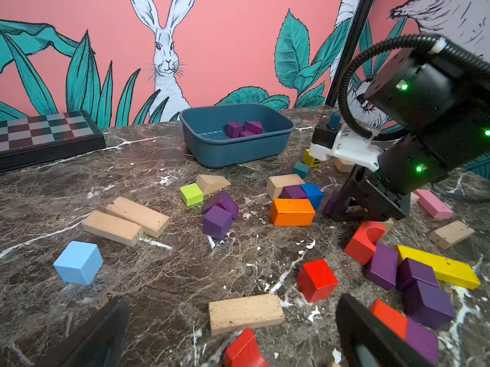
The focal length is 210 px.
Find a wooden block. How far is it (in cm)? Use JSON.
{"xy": [235, 314], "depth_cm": 21.1}
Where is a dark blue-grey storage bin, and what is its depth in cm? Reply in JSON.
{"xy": [218, 151], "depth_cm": 40.4}
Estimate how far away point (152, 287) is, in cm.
23.6
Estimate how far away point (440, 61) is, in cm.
18.5
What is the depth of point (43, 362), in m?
0.061
